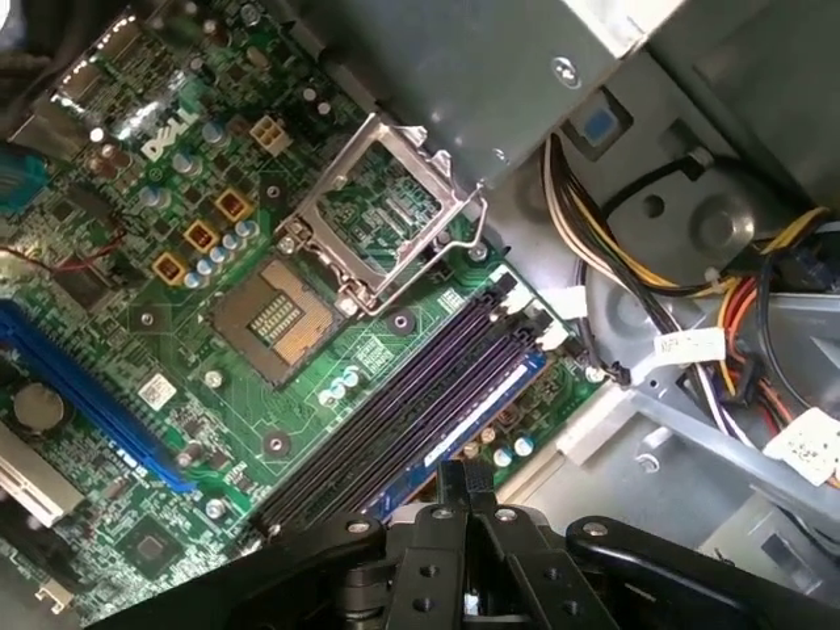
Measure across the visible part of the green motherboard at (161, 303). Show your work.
Physical size ≈ 15.6 cm
Opposite edges: (43, 191), (317, 451)
Size in pixels = √((317 − 43)² + (451 − 191)²) = 378 px
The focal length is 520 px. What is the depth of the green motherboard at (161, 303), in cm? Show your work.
Depth = focal length × physical size ÷ size in pixels = 520 × 15.6 ÷ 378 = 21.5 cm
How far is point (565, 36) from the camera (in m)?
0.080
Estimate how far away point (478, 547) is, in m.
0.117
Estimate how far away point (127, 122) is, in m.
0.209
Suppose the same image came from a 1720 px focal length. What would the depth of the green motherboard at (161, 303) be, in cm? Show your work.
Depth = focal length × physical size ÷ size in pixels = 1720 × 15.6 ÷ 378 = 71.0 cm
